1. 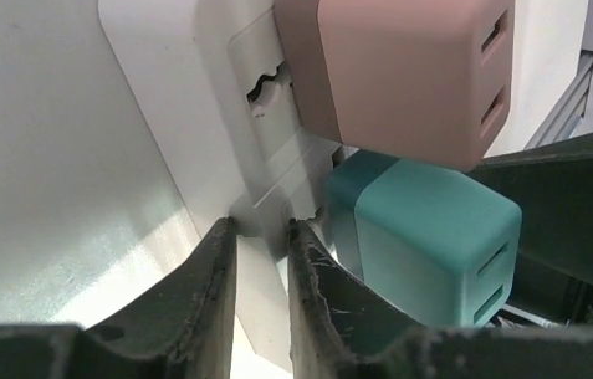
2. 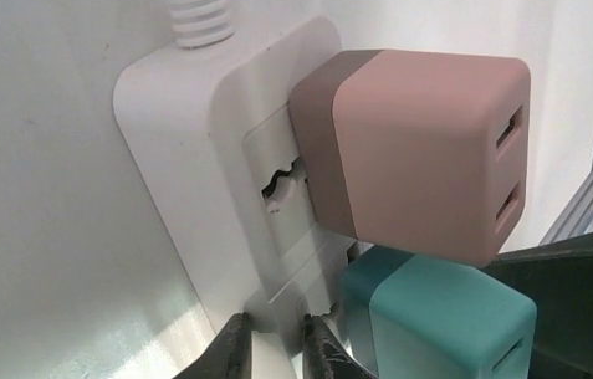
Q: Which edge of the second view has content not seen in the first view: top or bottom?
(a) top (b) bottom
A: a
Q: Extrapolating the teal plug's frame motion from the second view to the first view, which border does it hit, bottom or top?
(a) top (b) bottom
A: a
